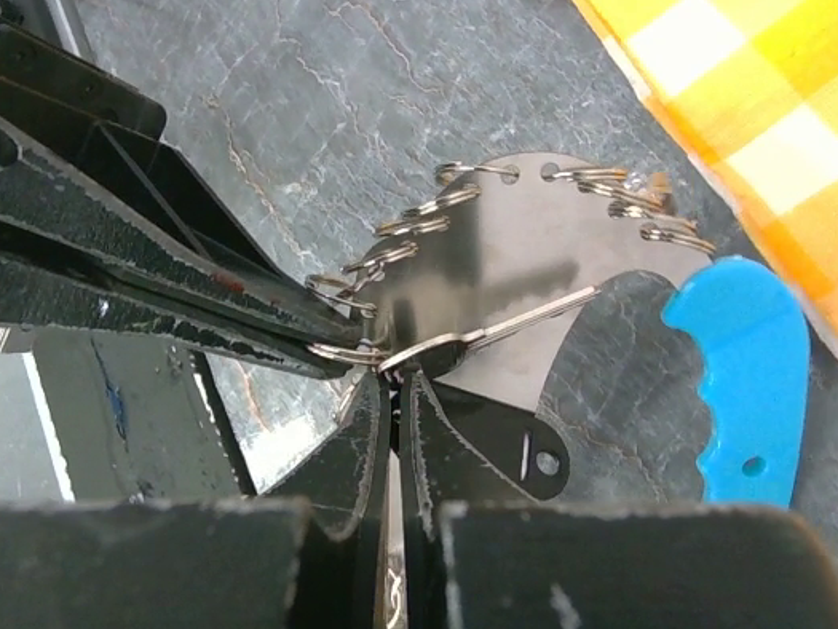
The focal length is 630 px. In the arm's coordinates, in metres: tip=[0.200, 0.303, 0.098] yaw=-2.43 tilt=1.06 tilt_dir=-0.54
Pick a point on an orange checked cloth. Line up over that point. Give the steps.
Orange checked cloth: at (763, 35)
Spot straight below the gripper: (519, 381)
Offset right in the image ≈ 0.085 m
Offset up in the image ≈ 0.103 m
Image right, in the arm's axes = (cos(yaw), sin(yaw)) = (cos(-2.43), sin(-2.43)) = (-0.757, -0.653)
Image up, in the arm's axes = (-sin(yaw), cos(yaw)) = (0.653, -0.757)
Move = offset right · image right + offset up · image up = 0.085 · (-0.757, -0.653) + 0.103 · (0.653, -0.757) = (0.003, -0.133) m
New position = tip + move = (0.200, 0.303) + (0.003, -0.133) = (0.203, 0.170) m
Length of the move = √(0.003² + (-0.133)²) = 0.133 m
Lined up already (within 0.02 m)? 0.133 ≥ 0.02, so no
